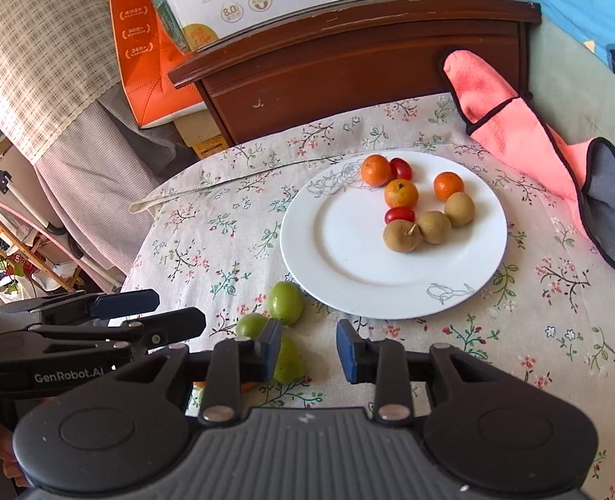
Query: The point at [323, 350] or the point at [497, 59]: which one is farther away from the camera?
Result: point at [497, 59]
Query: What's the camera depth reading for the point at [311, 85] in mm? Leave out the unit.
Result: 338
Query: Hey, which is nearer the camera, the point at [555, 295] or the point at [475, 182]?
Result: point at [555, 295]
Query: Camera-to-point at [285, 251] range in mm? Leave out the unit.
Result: 257
